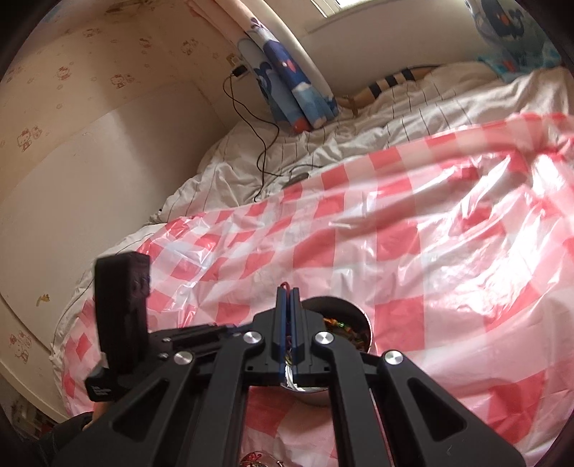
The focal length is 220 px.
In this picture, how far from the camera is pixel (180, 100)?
856 millimetres
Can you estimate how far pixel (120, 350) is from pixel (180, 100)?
1176 millimetres
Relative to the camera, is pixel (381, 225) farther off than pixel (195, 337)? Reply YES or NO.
YES
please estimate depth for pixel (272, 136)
731 millimetres
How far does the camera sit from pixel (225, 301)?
313 millimetres
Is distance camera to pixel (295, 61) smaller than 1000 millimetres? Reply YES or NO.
YES
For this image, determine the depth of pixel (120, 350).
94 millimetres
